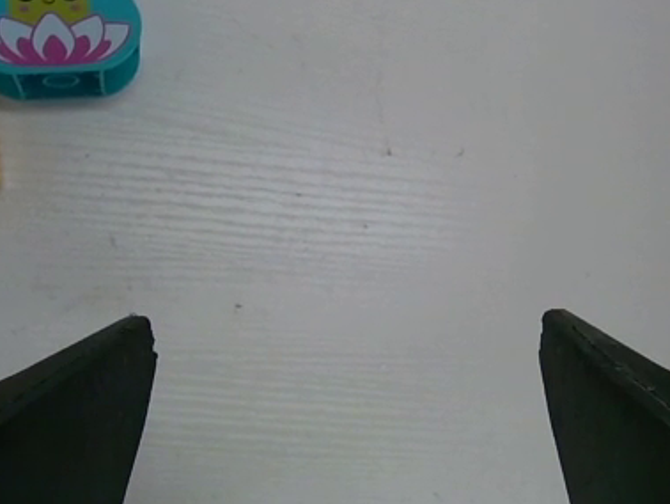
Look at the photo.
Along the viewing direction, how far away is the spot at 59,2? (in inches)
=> I'd estimate 10.3 in.
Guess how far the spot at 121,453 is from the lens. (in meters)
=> Around 0.132 m.
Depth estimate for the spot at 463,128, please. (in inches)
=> Depth: 13.4 in.
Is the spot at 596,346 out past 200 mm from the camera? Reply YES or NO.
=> NO
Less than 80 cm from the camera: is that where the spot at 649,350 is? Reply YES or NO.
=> YES
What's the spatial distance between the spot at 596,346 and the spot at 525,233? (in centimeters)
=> They're about 23.4 cm apart.
